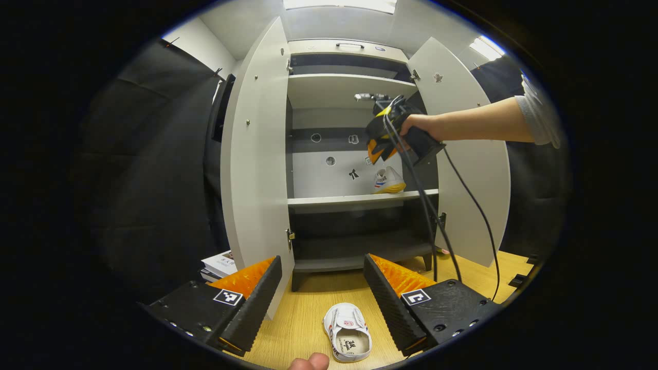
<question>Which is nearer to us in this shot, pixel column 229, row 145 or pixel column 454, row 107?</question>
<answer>The nearer one is pixel column 229, row 145.</answer>
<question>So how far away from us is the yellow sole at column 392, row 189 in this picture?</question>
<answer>Its depth is about 0.397 m.</answer>
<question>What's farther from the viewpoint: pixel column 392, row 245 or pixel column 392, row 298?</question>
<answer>I think pixel column 392, row 245.</answer>
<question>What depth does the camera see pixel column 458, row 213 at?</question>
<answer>It's about 0.323 m away.</answer>
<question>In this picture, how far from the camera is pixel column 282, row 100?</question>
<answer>It's about 0.353 m away.</answer>
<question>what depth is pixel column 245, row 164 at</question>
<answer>Depth: 0.175 m.</answer>
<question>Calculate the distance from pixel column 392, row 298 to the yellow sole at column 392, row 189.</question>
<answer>approx 0.358 m</answer>
